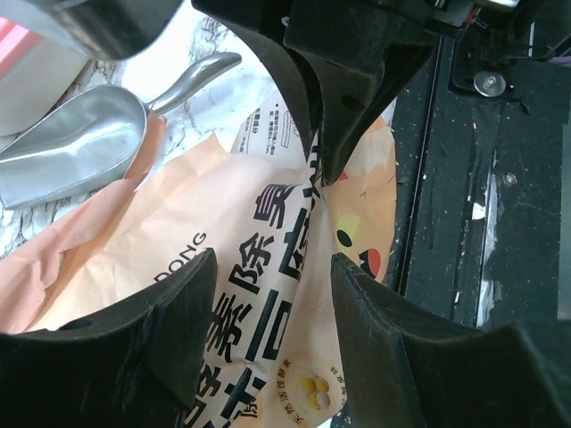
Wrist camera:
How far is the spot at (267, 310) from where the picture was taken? 5.0 in
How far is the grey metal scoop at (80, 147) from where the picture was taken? 12.7 in
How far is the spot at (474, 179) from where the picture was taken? 12.5 in
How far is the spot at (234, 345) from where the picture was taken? 5.0 in
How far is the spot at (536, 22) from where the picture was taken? 14.2 in
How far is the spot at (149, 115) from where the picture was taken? 11.5 in
